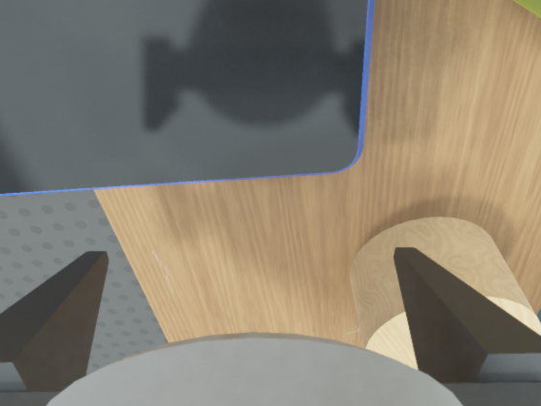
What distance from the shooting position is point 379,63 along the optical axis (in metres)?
0.121

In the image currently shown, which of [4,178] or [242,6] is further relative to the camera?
[4,178]

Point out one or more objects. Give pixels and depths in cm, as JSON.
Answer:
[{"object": "cylinder", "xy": [448, 249], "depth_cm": 14.7}, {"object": "phone", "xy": [158, 76], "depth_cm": 11.4}]

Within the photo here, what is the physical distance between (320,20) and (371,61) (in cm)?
2.3

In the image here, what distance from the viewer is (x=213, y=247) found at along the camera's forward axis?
169 mm

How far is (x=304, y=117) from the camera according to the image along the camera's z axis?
123 millimetres

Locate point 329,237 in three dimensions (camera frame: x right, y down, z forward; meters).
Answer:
(0.023, 0.013, 0.166)

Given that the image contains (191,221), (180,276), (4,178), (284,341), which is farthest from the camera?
(180,276)

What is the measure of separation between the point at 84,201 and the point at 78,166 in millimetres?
24

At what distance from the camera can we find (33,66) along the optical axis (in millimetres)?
112

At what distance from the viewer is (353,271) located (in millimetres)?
173

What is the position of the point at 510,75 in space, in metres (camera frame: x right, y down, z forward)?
(0.069, -0.037, 0.124)

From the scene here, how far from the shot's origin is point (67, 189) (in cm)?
13.9

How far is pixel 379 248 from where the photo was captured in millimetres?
160

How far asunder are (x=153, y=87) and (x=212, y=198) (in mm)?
49

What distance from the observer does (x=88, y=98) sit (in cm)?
11.8

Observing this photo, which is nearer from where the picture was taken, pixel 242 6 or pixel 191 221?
pixel 242 6

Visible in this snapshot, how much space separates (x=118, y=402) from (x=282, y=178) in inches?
4.20
